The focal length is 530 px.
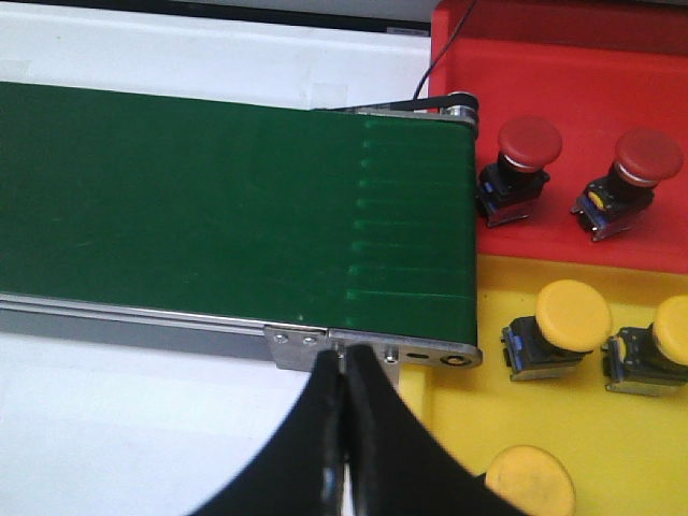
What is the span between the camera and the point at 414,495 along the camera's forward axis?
0.208 ft

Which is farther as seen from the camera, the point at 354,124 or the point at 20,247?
the point at 354,124

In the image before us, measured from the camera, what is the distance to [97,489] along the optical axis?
30.3 cm

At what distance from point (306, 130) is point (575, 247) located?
19.0 cm

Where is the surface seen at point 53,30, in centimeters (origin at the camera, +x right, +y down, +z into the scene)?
(-27.0, -20.2, 50.1)

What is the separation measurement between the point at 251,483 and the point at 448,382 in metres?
0.280

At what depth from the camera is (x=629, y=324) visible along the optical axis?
1.147 ft

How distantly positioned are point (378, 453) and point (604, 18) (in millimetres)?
497

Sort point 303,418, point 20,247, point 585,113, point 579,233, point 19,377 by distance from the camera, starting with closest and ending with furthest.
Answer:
point 303,418
point 20,247
point 19,377
point 579,233
point 585,113

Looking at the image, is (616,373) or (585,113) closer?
(616,373)

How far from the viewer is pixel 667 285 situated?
34.4cm

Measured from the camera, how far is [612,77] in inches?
18.30

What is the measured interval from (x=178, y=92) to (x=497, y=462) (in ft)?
1.240

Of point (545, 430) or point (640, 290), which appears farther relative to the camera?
point (640, 290)

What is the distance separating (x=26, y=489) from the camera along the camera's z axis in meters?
0.303

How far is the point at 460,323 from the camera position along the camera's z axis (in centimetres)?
27.7

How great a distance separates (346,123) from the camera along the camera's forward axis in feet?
1.133

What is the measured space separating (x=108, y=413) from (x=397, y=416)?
0.964 ft

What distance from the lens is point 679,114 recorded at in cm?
44.2

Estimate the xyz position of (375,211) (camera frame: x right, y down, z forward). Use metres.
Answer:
(0.021, -0.020, 0.313)

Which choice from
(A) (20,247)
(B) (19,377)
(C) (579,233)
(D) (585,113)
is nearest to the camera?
(A) (20,247)

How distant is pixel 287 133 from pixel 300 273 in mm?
101

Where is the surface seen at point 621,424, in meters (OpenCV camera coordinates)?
(0.167, 0.106, 0.318)
